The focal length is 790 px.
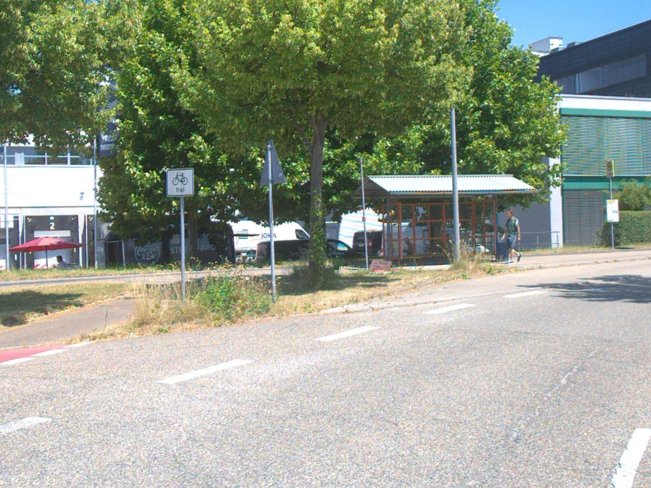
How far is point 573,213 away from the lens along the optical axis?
38.5 m

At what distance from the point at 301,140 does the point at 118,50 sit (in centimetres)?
560

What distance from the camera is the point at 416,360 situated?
8780mm

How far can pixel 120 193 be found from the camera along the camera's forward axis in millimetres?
27900

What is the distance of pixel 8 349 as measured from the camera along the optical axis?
37.2 feet

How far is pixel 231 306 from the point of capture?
41.1 ft

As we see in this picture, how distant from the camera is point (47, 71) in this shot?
1335cm

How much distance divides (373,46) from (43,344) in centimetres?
766

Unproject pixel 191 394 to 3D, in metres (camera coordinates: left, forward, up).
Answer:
(1.24, 7.25, -1.33)

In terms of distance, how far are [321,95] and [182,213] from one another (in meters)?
13.9

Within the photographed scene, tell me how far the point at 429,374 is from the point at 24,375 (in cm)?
445

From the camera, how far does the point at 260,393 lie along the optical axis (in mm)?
7297

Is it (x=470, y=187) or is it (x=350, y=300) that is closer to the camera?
(x=350, y=300)

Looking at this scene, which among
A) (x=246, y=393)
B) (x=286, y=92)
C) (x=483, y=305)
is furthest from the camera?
(x=286, y=92)

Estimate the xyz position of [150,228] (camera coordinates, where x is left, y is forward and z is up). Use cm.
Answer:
(648, 2893, 56)

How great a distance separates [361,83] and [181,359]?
795 cm

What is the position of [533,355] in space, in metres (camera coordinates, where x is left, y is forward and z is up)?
(-2.34, 9.11, -1.21)

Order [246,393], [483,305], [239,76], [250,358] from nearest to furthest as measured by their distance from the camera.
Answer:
[246,393] < [250,358] < [483,305] < [239,76]

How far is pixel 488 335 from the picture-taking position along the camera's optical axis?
416 inches

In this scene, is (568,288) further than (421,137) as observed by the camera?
No

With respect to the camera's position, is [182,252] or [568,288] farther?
[182,252]

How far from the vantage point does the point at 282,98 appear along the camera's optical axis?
16.1m

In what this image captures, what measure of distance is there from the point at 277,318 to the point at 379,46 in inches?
208
